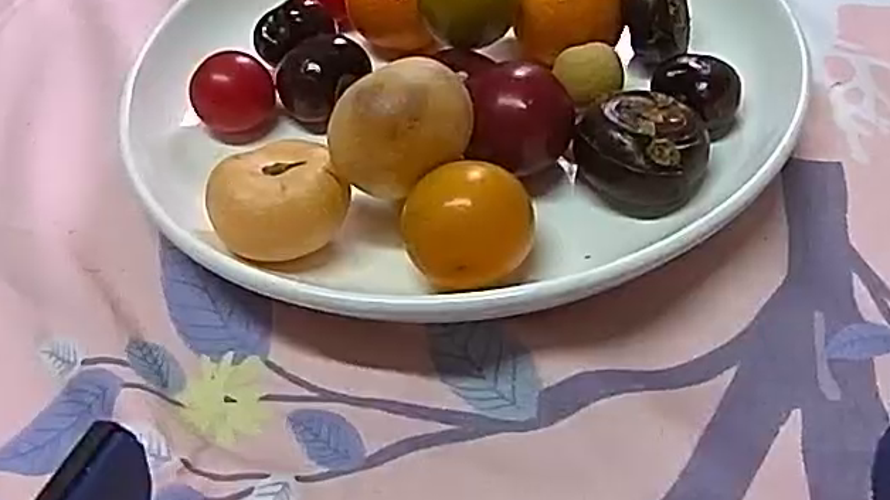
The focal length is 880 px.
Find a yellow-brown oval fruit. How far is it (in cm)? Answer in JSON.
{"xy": [401, 123], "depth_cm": 25.3}
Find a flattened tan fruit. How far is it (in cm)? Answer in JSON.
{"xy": [277, 201], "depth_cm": 25.7}
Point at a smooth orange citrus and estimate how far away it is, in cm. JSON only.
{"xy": [468, 223], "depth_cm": 24.6}
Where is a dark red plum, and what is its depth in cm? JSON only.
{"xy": [522, 116], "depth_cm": 27.8}
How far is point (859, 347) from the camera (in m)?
0.245
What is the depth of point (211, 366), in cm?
25.5
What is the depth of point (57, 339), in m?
0.261
